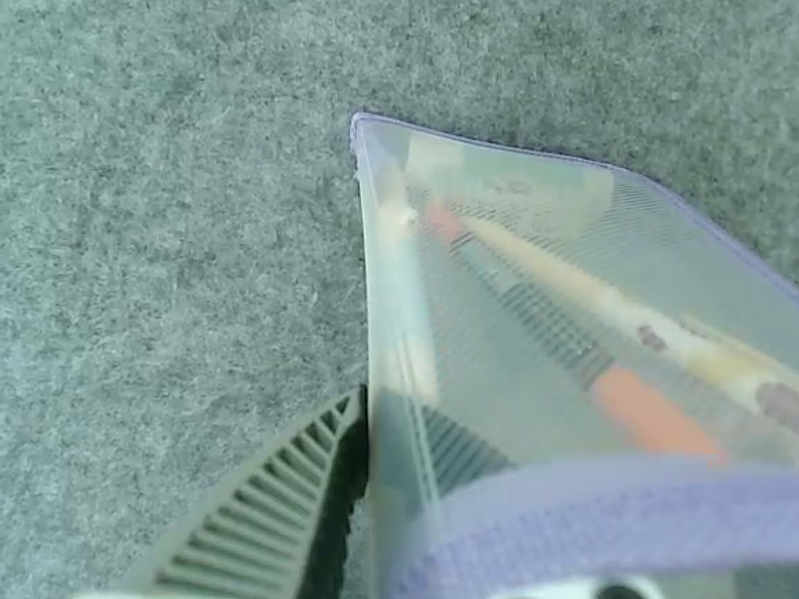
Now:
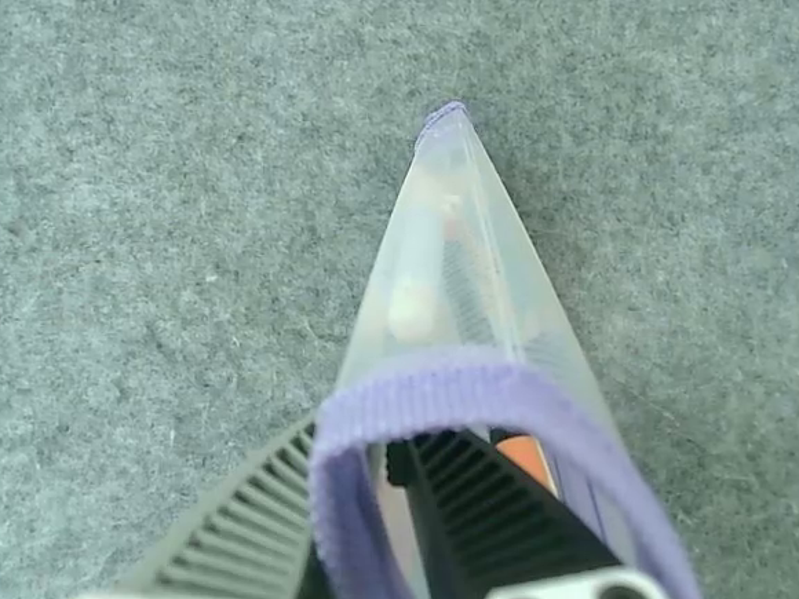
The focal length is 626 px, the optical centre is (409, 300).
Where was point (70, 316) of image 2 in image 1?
[253, 146]
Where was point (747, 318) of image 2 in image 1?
out of view
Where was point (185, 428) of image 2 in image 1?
[328, 303]
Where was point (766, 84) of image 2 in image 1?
out of view
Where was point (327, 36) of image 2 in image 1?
out of view
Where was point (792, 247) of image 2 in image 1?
out of view
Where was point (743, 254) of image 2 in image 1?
out of view
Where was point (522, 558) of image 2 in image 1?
on the gripper
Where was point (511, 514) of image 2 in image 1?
on the gripper
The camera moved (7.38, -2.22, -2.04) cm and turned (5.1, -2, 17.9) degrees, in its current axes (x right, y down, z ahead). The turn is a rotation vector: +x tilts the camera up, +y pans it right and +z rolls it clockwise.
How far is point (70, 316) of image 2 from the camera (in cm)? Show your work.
In image 1: (253, 146)
Lens distortion: small
With the camera's turn undone = (253, 146) rotated by (-5.1, 2, -17.9) degrees = (247, 255)
Shift in x = 247 − 70 = 177 px
Pixels from centre = 247 − 409 = -162 px
Depth = (focal length × move right − pixels from centre × move ahead) ÷ shift = (626 × 7.38 − (-162) × (-2.04)) ÷ 177 = (4619.88 − 330.48) ÷ 177 = 4289.4 ÷ 177 = 24.2 cm
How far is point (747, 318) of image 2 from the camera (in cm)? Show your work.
In image 1: out of view, so can't triangulate
Estimated depth ≈ 28.0 cm
